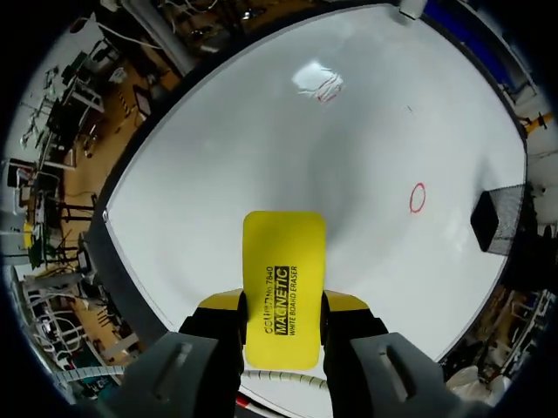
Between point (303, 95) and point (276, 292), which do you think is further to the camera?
point (303, 95)

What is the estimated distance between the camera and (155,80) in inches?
36.23

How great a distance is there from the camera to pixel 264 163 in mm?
184

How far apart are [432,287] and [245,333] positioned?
219 millimetres

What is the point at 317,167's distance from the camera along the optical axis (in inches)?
7.01

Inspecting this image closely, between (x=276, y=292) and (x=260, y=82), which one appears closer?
(x=276, y=292)

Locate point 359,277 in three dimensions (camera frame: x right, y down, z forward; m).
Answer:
(0.078, 0.066, 0.169)

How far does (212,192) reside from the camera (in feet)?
0.62

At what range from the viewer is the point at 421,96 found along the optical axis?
0.543 ft

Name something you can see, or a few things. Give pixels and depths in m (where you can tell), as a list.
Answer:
- red scribble [327,87]: 0.180 m
- eraser [283,292]: 0.090 m
- red ring [418,197]

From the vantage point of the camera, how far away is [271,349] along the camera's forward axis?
3.30 inches

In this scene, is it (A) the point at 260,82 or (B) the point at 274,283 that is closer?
(B) the point at 274,283

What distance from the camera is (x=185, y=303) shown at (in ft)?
0.62

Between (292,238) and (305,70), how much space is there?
21.7cm

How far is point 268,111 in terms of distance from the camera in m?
0.19

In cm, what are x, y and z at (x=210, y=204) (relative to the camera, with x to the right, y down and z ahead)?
(-7.9, -0.9, 18.8)

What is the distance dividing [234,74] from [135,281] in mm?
335

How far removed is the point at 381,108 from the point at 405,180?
0.09 m
